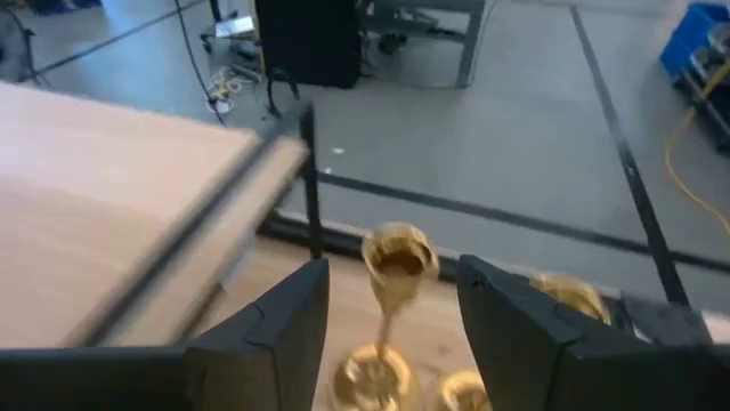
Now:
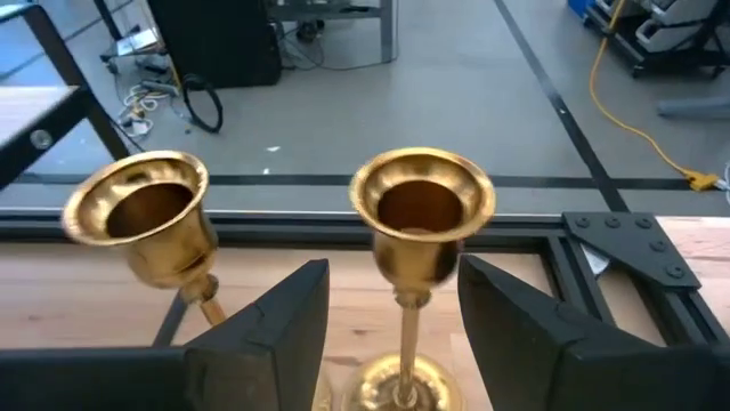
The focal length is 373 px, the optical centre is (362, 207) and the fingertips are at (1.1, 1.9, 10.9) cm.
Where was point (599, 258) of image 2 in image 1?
[645, 336]
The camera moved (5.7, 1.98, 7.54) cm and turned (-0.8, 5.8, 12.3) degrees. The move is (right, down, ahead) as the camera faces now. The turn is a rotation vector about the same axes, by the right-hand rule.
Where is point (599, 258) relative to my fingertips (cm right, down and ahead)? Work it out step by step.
Match in image 1: (645, 336)
Lens distortion: small, but the parallax is too slight for a reliable depth
Estimated depth ≈ 24.2 cm
Right of the camera ≈ 15.6 cm
Down from the camera ≈ 3.4 cm
Offset = (right, down, depth) - fingertips = (15.6, 3.4, 24.2) - (1.1, 1.9, 10.9) = (14.5, 1.5, 13.3) cm
Is that point where the fingertips would close? no
